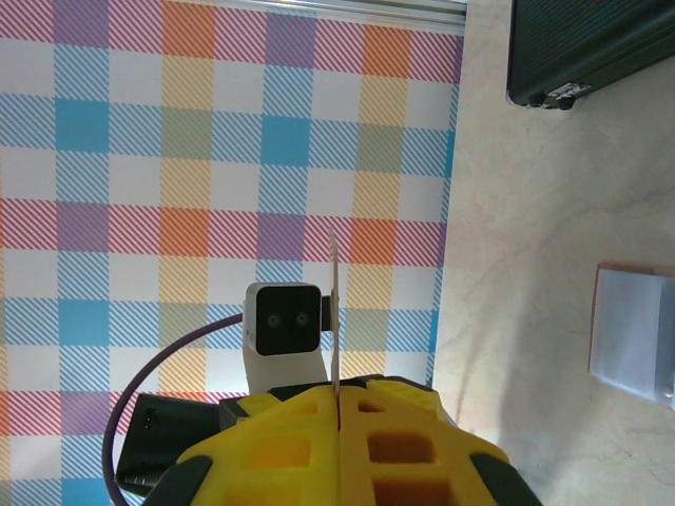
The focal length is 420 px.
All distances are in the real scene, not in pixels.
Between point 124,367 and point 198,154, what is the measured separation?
409mm

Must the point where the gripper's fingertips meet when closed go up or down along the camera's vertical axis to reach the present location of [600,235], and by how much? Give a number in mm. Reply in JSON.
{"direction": "up", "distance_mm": 52}

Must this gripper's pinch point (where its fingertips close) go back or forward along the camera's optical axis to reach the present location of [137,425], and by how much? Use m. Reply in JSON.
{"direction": "forward", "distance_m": 0.165}

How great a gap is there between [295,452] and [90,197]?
2.530 feet

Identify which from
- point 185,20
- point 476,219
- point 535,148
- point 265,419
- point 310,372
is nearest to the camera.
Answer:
point 265,419

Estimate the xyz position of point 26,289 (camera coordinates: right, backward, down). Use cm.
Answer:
(-53.4, -71.7, 6.1)

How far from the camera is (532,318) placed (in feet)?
1.558

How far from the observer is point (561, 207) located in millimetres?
434

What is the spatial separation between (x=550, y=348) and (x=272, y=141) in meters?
0.544

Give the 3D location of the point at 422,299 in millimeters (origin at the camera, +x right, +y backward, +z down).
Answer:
(176, -813, 89)

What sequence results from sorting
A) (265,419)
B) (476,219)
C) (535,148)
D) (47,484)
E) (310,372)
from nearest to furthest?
1. (265,419)
2. (310,372)
3. (535,148)
4. (476,219)
5. (47,484)

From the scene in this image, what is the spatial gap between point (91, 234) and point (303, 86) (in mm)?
454

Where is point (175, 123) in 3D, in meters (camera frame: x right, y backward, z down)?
(-0.272, -0.714, -0.226)

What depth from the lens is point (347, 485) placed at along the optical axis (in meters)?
0.056

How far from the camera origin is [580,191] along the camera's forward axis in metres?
0.407

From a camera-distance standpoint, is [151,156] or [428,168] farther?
[428,168]

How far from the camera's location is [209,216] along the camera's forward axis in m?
0.739

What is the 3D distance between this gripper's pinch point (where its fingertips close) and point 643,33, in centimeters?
32.9

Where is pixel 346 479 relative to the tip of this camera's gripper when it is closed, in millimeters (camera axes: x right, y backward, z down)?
(0, 36, -4)

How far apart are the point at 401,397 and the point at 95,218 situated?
69.0cm

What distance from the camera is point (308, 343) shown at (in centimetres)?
25.0

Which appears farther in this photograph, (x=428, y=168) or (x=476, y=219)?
(x=428, y=168)

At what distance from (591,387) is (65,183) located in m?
0.805

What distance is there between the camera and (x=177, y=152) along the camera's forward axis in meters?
0.720

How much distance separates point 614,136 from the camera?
0.368 metres

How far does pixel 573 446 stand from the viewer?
1.314 feet

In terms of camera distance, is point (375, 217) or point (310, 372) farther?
point (375, 217)
